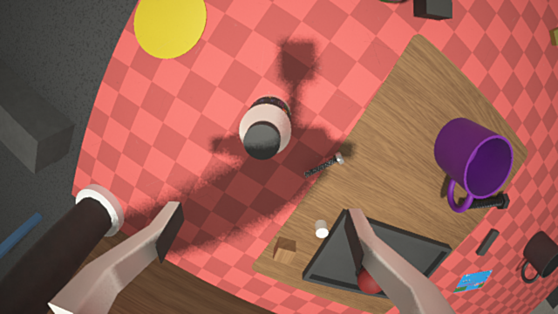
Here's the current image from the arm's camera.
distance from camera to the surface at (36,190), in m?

About 1.395 metres

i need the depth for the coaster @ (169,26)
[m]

About 0.270 metres

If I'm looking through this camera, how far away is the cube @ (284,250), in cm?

About 35.3 centimetres

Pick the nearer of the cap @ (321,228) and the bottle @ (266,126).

The bottle

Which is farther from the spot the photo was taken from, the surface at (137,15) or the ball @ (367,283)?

The ball @ (367,283)

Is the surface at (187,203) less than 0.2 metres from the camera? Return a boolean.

False

